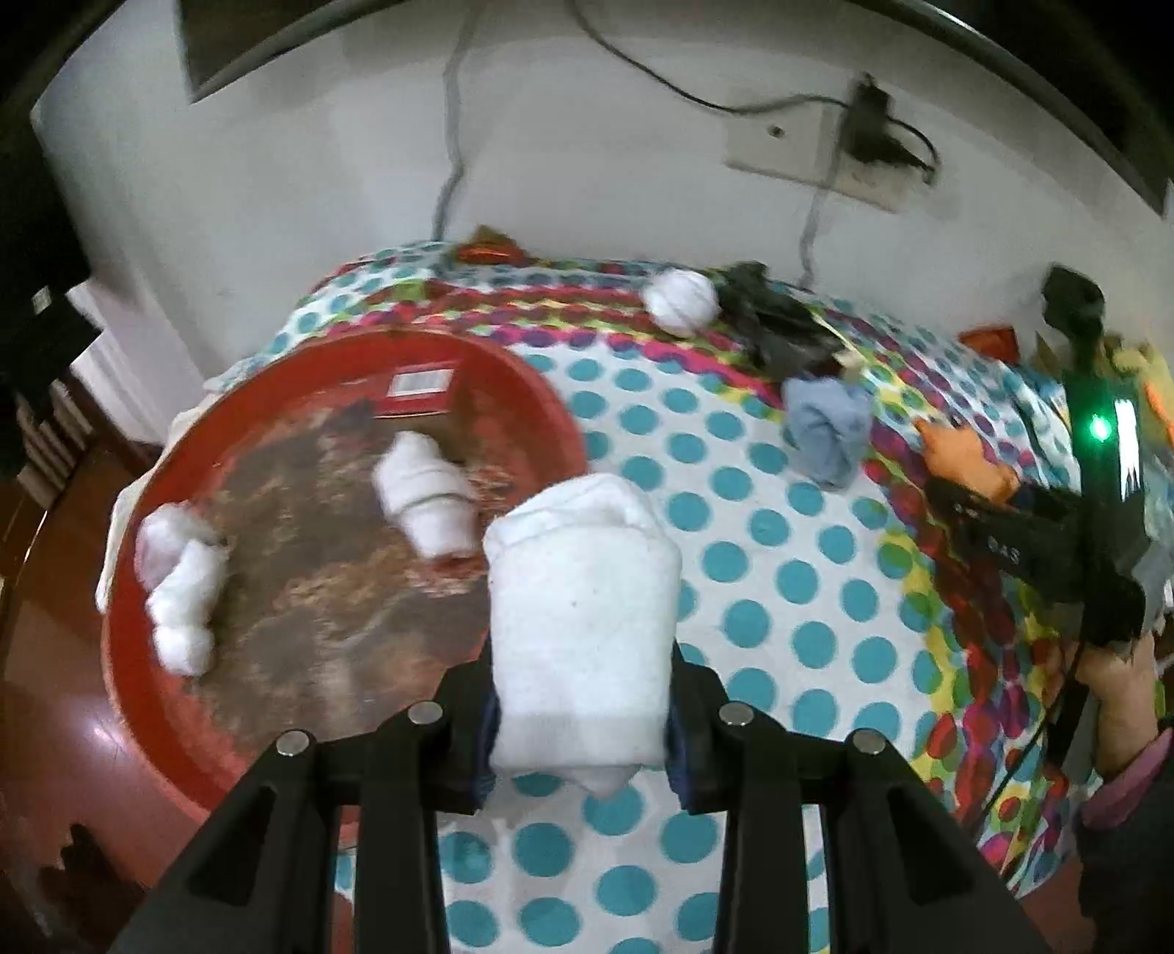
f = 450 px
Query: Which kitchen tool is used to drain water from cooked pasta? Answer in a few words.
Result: A colander
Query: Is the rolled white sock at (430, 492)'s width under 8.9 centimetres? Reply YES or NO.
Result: YES
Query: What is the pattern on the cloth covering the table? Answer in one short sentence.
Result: The cloth is white with teal polka dots and a border of colourful dots.
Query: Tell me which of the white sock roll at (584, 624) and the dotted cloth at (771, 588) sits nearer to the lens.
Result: the white sock roll
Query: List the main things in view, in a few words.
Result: Rolled socks, round red tray, tablecloth, grippers, wall outlet, cables
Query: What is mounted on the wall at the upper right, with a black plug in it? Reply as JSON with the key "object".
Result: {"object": "power outlet"}
